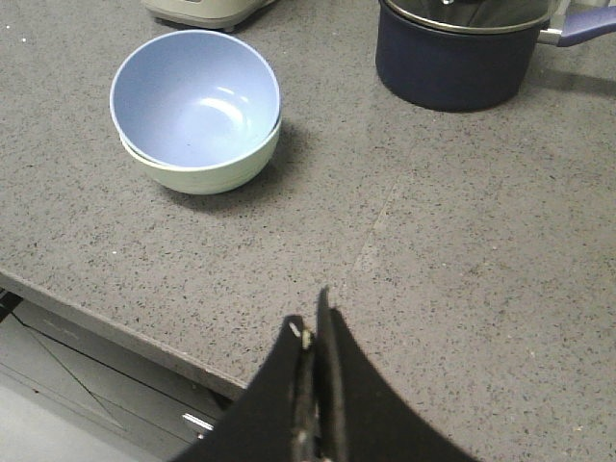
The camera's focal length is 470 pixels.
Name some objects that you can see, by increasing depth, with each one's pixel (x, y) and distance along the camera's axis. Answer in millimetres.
1. light green bowl: [226, 176]; 367 mm
2. light blue bowl: [189, 98]; 426 mm
3. dark blue pot: [424, 66]; 447 mm

